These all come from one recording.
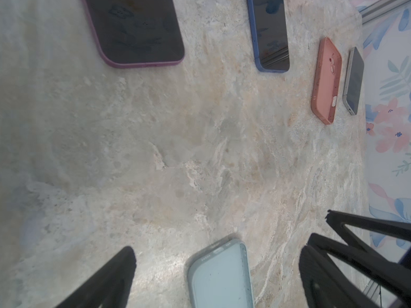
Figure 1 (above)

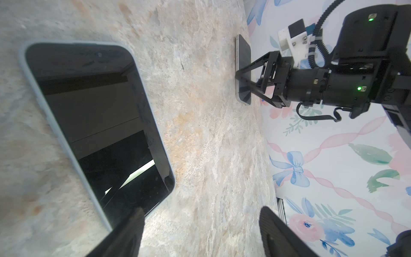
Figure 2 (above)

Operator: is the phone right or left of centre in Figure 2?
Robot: left
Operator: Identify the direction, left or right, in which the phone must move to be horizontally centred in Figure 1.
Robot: right
